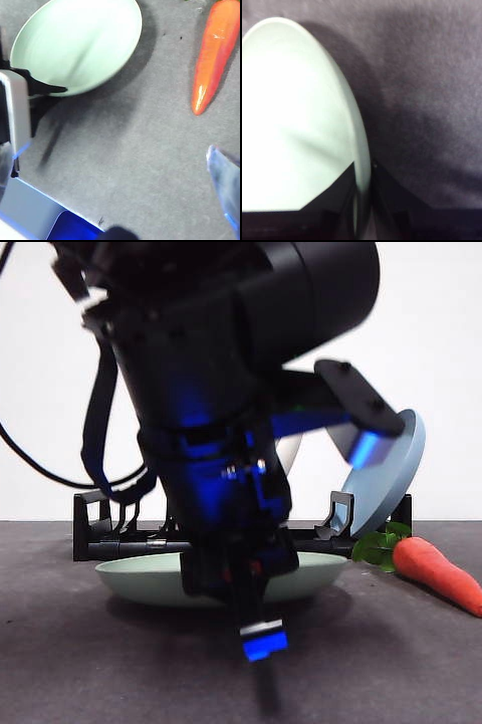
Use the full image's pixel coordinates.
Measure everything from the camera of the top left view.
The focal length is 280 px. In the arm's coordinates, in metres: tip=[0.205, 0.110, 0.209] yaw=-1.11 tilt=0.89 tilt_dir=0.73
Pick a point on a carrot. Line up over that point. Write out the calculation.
Carrot: pixel (216, 52)
Where the gripper would land: (168, 205)
Gap right in the picture ≈ 0.072 m
Gap up in the picture ≈ 0.155 m
Picture right, in the arm's axes = (cos(yaw), sin(yaw)) = (cos(-1.11), sin(-1.11)) = (0.445, -0.896)
Picture up, in the arm's axes = (-sin(yaw), cos(yaw)) = (0.896, 0.445)
Move = gap right × picture right + gap up × picture up = 0.072 × (0.445, -0.896) + 0.155 × (0.896, 0.445) = (0.171, 0.004) m
Goal = tip + move = (0.205, 0.110) + (0.171, 0.004) = (0.376, 0.114) m
Length of the move = √(0.171² + 0.004²) = 0.171 m
Lined up before the move (within 0.02 m)? 0.171 ≥ 0.02, so no
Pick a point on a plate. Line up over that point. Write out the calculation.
Plate: pixel (83, 33)
Where the gripper would land: (168, 205)
Gap right in the picture ≈ -0.106 m
Gap up in the picture ≈ 0.247 m
Picture right, in the arm's axes = (cos(yaw), sin(yaw)) = (cos(-1.11), sin(-1.11)) = (0.445, -0.896)
Picture up, in the arm's axes = (-sin(yaw), cos(yaw)) = (0.896, 0.445)
Move = gap right × picture right + gap up × picture up = -0.106 × (0.445, -0.896) + 0.247 × (0.896, 0.445) = (0.174, 0.205) m
Goal = tip + move = (0.205, 0.110) + (0.174, 0.205) = (0.379, 0.315) m
Length of the move = √(0.174² + 0.205²) = 0.269 m
Lined up before the move (within 0.02 m)? 0.269 ≥ 0.02, so no
